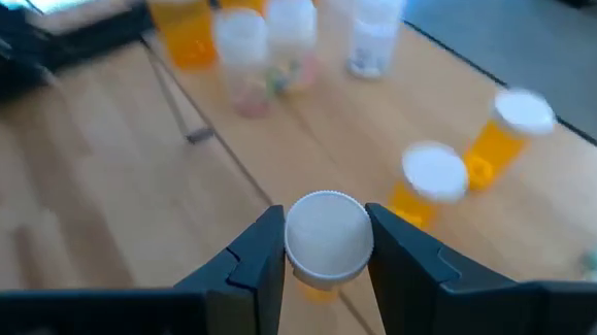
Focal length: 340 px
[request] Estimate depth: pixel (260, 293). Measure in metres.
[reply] about 0.06 m
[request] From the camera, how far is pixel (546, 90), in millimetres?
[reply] about 1674 mm
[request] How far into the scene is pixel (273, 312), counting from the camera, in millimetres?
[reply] about 81 mm
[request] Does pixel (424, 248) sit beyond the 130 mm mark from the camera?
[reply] no
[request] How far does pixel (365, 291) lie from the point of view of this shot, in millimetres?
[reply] about 170 mm
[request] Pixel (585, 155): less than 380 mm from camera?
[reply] yes
